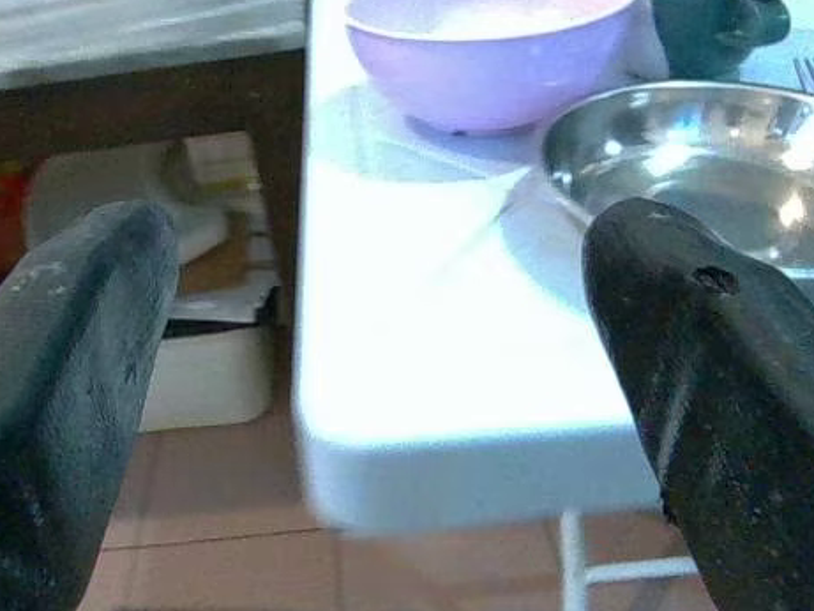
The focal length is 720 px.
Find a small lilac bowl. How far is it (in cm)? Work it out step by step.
Pixel: (477, 50)
Edges: (360, 60), (624, 37)
Size in the image = sqrt((624 - 360)**2 + (60 - 37)**2) = 265 px
Actual size ~ 11.9 cm
Distance from the camera = focal length * actual size / size in the image = 720 * 11.9 / 265 = 32.3 cm
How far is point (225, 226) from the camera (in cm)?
107.8
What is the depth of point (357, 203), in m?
0.32
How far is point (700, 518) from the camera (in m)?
0.07
